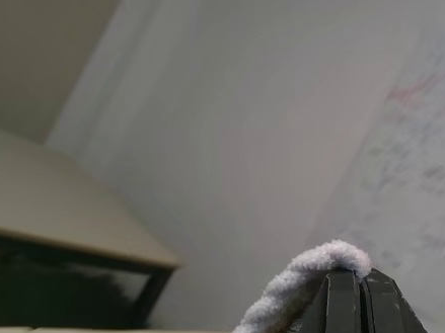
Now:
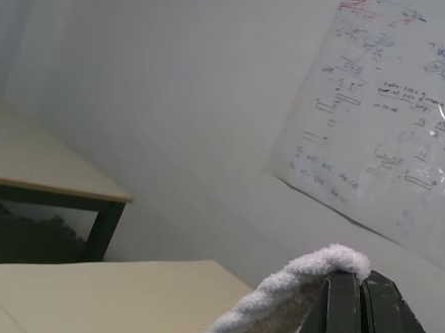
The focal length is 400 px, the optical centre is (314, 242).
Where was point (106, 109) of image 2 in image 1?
[166, 179]
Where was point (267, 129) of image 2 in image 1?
[313, 204]
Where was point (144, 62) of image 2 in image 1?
[204, 139]
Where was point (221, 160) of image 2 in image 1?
[267, 231]
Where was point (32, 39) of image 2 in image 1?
[111, 117]
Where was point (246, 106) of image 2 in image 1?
[295, 183]
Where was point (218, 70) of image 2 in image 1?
[271, 148]
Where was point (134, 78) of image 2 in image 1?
[194, 153]
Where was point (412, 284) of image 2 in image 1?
out of view
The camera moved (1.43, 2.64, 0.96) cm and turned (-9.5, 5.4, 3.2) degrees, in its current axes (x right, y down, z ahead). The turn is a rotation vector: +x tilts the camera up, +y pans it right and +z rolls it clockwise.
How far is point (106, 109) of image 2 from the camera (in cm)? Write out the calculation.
Match in image 1: (166, 179)
Lens distortion: small
Corrected for the turn = (166, 179) rotated by (9.5, -5.4, -3.2) degrees = (109, 115)
Shift in y = 115 - 109 = 6 px, too small to triangulate
Depth by eye ~ 163.4 cm
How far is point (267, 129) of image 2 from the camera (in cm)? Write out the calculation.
Match in image 1: (313, 204)
Lens distortion: small
Corrected for the turn = (313, 204) rotated by (9.5, -5.4, -3.2) degrees = (270, 136)
Shift in y = 136 - 129 = 7 px, too small to triangulate
Depth by eye ~ 133.3 cm
